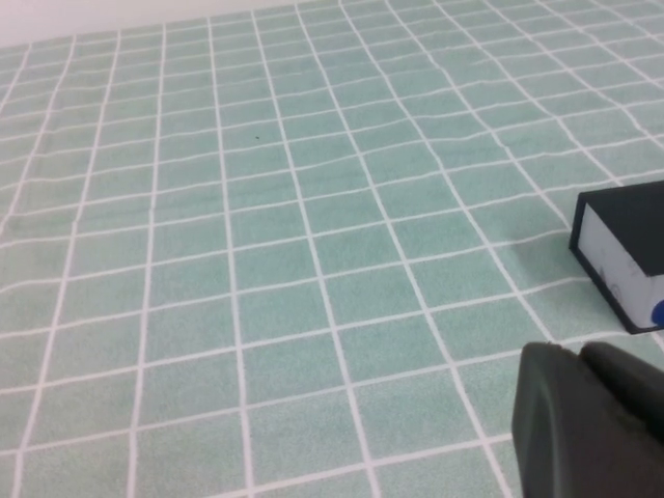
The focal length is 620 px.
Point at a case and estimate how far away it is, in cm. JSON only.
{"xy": [621, 250], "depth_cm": 28.8}
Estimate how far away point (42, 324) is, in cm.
33.9
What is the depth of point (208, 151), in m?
0.46
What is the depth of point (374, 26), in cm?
61.5
